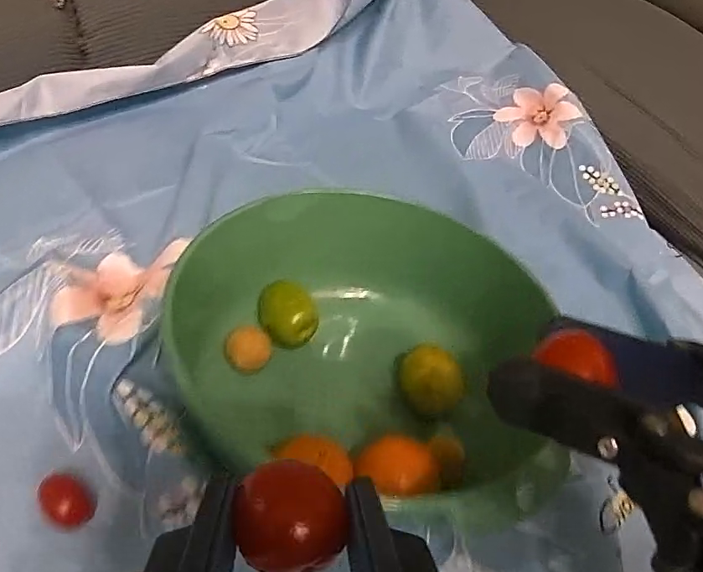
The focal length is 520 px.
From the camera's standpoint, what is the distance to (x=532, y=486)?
188mm

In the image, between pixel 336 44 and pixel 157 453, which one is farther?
pixel 336 44

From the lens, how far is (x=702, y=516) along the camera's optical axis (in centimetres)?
7.2

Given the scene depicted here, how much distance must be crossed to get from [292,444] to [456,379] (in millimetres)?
104

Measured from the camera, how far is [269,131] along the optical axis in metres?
0.51

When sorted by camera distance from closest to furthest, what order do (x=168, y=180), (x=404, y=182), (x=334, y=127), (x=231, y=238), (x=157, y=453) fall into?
(x=157, y=453), (x=231, y=238), (x=168, y=180), (x=404, y=182), (x=334, y=127)

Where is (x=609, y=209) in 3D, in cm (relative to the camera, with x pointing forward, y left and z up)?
(54.0, -29.9, 9.7)

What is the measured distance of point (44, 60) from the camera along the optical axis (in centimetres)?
46.0

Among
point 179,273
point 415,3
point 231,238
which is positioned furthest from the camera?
point 415,3

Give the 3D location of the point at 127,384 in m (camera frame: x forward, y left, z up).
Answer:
(0.236, 0.111, -0.047)

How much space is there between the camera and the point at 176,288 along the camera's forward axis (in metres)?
0.23

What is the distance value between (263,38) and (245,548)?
58.7 centimetres

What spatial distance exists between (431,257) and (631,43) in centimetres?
61.6

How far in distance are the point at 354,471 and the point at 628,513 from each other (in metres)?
0.17

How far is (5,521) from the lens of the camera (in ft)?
0.64

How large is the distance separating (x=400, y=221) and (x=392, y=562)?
265 mm

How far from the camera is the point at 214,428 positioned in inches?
7.09

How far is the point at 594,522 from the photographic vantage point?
241 millimetres

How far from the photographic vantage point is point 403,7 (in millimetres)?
653

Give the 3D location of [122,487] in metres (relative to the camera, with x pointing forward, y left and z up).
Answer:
(0.225, 0.114, -0.099)

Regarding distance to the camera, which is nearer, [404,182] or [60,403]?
[60,403]

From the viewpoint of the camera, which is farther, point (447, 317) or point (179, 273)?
point (447, 317)

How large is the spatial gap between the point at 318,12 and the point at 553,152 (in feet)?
1.10
